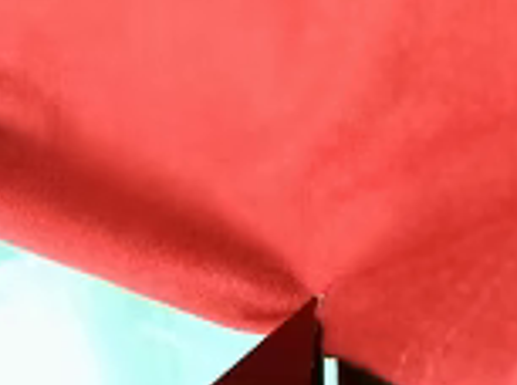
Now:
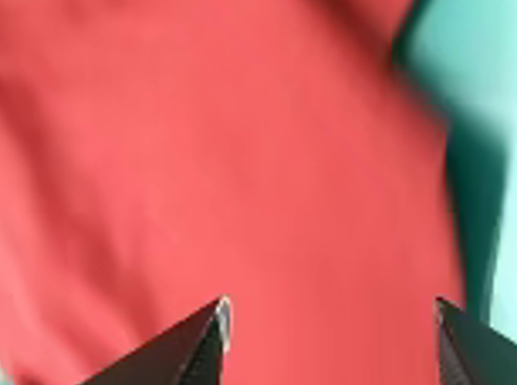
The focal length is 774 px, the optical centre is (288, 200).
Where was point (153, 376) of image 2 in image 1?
on the gripper
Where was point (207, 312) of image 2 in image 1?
on the gripper
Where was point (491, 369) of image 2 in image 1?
on the gripper
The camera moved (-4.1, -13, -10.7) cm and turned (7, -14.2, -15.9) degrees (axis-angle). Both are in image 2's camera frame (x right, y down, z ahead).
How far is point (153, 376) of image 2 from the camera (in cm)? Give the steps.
In image 1: it moves with the camera, so can't triangulate
Estimated depth ~ 12.6 cm
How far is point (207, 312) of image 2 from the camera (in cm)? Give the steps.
In image 1: it moves with the camera, so can't triangulate
Estimated depth ~ 15.7 cm
